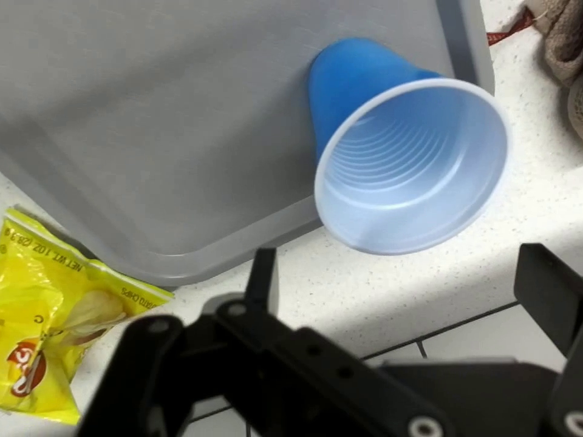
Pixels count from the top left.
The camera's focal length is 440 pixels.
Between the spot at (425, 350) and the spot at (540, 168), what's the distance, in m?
About 0.221 meters, straight-line.
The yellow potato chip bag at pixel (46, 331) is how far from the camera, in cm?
About 32.2 centimeters.
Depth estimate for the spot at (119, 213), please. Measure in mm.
Around 332 millimeters.
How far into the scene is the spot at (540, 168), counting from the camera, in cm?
35.7 centimeters from the camera.
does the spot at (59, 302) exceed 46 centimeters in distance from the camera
No
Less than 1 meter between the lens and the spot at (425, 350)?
Yes
